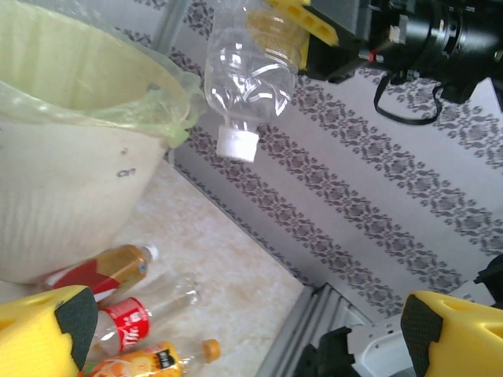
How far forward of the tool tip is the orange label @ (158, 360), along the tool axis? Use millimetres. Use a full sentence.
The remaining forward travel before the fingers are even with the orange label @ (158, 360) is 182 mm.
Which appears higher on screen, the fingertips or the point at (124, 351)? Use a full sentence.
The fingertips are higher in the image.
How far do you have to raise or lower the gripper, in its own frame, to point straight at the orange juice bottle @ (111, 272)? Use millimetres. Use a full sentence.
The TCP, moving up or down in the end effector's frame to center on the orange juice bottle @ (111, 272), needs to go 224 mm down.
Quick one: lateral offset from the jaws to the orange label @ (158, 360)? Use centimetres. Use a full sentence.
The left-right offset of the orange label @ (158, 360) with respect to the end effector is 11.2 cm to the left.
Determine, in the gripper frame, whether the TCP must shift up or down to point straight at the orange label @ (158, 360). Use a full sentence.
To aim directly at the orange label @ (158, 360), the end effector must shift, in its own frame, down.
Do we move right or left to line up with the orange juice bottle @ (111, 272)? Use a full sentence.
The lateral correction needed for the orange juice bottle @ (111, 272) is to the left.
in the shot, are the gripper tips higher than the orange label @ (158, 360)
Yep.
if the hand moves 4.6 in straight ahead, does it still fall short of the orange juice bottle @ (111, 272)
Yep.
